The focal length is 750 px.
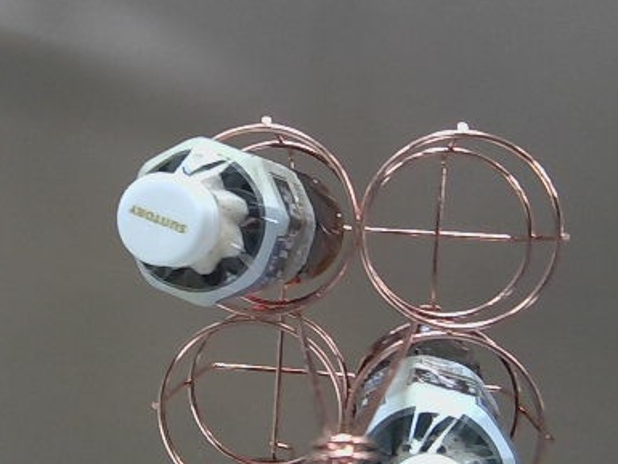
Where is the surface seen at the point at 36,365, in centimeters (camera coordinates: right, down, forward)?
(-21.6, 10.5, 57.5)

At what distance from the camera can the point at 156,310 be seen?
580 mm

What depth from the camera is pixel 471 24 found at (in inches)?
23.42

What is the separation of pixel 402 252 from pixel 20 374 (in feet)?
1.040

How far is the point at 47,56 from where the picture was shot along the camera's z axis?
0.584 m

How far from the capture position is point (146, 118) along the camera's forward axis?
23.04 inches

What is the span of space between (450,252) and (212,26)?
0.256m

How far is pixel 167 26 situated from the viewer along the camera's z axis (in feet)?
1.932

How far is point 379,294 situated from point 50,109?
0.972 feet

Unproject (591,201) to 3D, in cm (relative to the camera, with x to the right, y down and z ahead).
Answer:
(21.7, -2.3, 59.2)

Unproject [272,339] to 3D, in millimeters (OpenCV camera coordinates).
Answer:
(-29, 85, 584)

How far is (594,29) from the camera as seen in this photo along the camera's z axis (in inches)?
23.50

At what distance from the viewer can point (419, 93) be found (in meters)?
0.592

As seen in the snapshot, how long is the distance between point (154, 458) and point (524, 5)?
45.4 cm

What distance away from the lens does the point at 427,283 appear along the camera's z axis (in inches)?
23.15

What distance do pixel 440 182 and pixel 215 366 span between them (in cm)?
22.6

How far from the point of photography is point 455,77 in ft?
1.946

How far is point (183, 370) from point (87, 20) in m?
0.285
